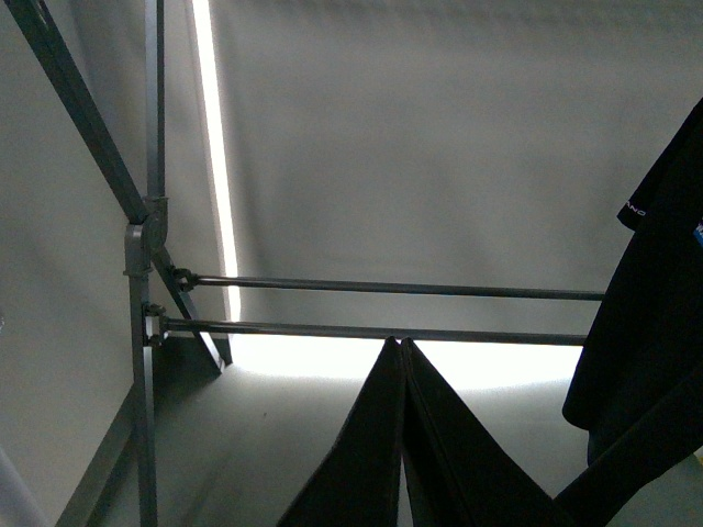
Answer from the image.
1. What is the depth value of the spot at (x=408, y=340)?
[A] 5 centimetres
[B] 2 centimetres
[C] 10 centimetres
[C] 10 centimetres
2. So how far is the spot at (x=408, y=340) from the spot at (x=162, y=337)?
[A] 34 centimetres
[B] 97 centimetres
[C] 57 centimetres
[B] 97 centimetres
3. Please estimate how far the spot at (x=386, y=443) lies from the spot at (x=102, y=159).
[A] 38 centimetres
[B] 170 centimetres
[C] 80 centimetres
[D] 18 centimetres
[C] 80 centimetres
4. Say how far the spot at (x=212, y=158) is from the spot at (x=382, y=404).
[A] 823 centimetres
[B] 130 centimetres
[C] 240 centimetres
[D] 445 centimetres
[B] 130 centimetres
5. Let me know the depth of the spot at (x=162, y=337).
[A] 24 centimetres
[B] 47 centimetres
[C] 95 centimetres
[C] 95 centimetres
